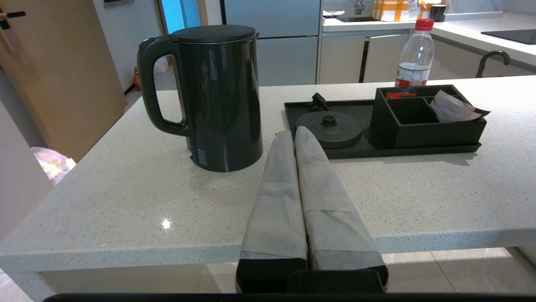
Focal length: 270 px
> What's the range from the camera to the tall black kettle? Use m.
0.418 m
> What's the camera's distance to the black kettle tray? Use m.
0.516 m
> Would a ruler show the tall black kettle as wider than 0.4 m? Answer yes or no.
no
